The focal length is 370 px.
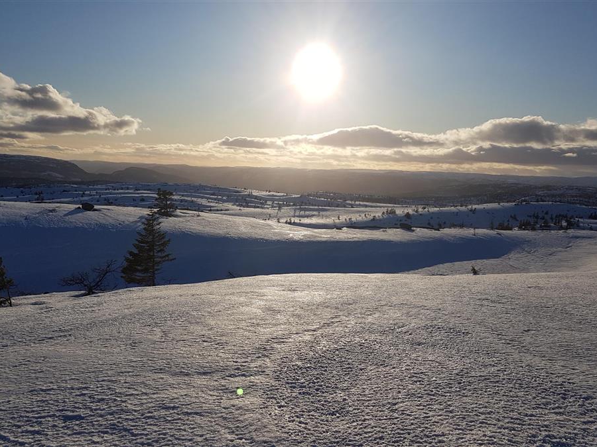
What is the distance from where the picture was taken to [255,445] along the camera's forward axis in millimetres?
3563

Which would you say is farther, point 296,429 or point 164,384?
point 164,384

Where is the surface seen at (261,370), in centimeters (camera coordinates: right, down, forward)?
(-53, 210, 521)

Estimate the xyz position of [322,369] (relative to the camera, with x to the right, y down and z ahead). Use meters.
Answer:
(0.34, 2.09, 5.30)

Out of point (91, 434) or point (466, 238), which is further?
point (466, 238)

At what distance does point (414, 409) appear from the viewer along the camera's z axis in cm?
426

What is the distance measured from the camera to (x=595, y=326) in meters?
7.38

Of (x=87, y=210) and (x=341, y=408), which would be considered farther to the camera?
(x=87, y=210)

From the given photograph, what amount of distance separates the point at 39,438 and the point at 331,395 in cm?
319

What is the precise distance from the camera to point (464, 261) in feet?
196

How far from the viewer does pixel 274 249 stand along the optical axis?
188 ft

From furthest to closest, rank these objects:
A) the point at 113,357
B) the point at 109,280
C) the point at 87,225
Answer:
the point at 87,225, the point at 109,280, the point at 113,357

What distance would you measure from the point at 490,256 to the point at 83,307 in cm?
6643

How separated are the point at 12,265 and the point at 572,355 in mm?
55066

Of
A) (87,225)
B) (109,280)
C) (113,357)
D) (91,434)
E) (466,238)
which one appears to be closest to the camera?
(91,434)

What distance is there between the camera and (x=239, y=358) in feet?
18.4

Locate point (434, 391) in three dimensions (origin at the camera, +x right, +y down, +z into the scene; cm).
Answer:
(169, 210, 471)

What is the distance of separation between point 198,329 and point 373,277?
9585 mm

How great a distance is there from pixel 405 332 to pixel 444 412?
275cm

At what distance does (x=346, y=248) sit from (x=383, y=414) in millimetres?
56673

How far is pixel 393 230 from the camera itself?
75.7 meters

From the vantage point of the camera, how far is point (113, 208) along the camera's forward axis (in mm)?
70087

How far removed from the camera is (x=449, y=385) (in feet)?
15.9
